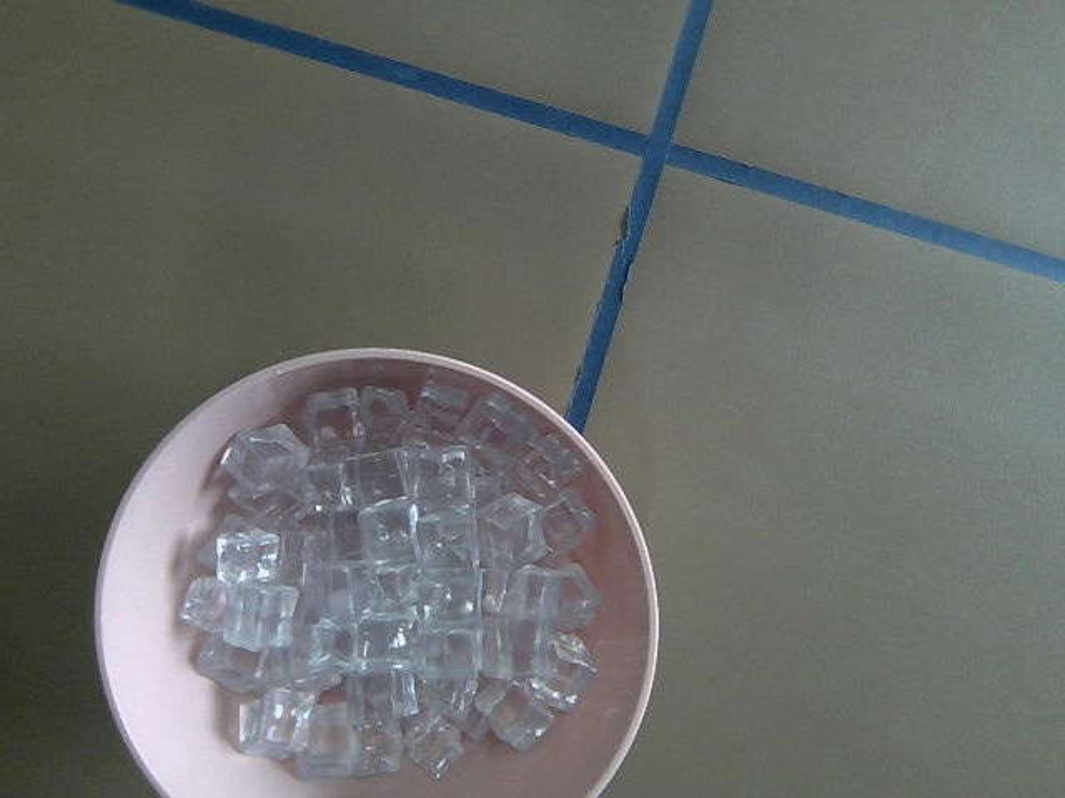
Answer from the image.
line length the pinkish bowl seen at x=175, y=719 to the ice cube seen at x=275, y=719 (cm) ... 4
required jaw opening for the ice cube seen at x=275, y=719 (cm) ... 3
